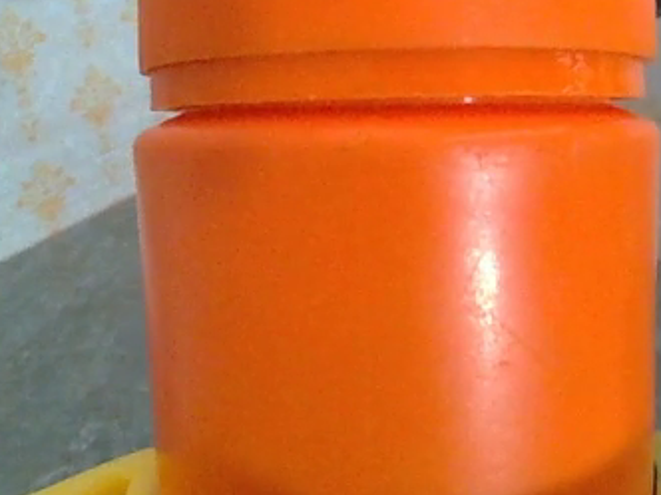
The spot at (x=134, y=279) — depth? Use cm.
60.6 centimetres.
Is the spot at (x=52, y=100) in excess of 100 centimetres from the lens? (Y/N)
N.
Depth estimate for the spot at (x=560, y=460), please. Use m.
0.062 metres.
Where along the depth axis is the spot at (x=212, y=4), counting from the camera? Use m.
0.061 metres.
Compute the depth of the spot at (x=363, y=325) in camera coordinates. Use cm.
5.8 centimetres.
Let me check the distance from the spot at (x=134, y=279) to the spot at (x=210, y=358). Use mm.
558 millimetres.
